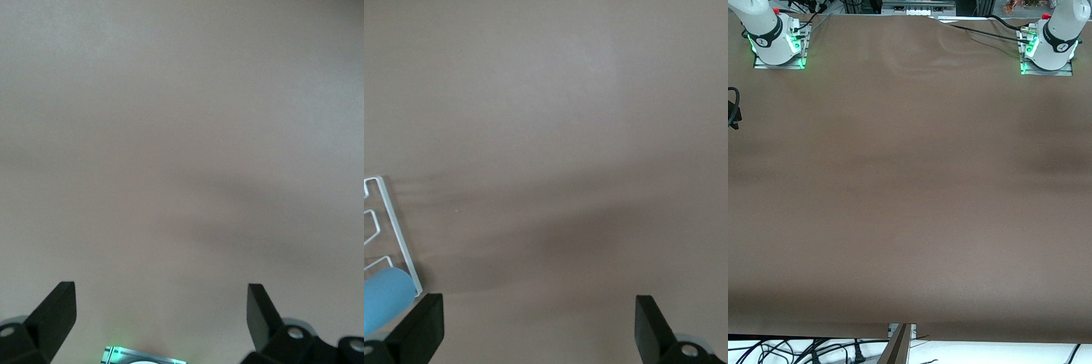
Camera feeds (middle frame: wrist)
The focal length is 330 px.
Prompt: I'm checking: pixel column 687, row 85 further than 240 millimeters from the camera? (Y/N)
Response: Y.

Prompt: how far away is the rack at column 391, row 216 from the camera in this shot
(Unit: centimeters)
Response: 59.0

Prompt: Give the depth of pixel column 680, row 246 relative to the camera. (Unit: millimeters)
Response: 556

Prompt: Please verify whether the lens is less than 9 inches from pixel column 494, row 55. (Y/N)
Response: N.

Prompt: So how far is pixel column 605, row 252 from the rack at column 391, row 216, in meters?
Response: 0.385

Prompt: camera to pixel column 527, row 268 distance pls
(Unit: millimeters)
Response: 590

